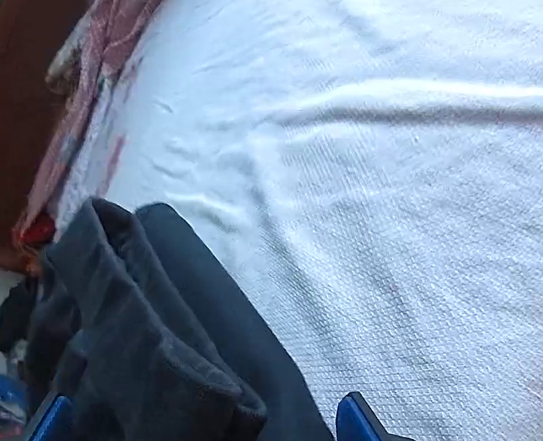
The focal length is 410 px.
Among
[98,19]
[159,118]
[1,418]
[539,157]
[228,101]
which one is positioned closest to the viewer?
[539,157]

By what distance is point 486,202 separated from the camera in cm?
9.7

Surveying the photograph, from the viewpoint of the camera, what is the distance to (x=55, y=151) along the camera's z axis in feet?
3.900

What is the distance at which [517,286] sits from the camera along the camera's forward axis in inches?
3.34

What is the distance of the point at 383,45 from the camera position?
0.476 ft

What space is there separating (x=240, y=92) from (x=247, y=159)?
0.195 feet

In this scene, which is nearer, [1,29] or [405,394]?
[405,394]

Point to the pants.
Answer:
[166,421]

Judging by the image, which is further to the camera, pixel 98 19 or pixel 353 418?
pixel 98 19

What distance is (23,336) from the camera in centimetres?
145.7

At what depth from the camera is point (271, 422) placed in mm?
108

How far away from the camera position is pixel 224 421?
0.311 feet

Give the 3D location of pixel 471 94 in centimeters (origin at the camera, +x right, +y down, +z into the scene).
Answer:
(5.9, -3.8, 10.8)

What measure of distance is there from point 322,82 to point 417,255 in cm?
9.6

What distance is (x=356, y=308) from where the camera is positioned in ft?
0.393

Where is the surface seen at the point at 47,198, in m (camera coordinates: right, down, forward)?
(-0.732, -0.095, 1.232)

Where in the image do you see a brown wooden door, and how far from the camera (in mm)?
[5,100], 1556 mm

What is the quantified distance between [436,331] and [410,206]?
3.6 cm

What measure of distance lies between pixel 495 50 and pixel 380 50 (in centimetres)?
5.1
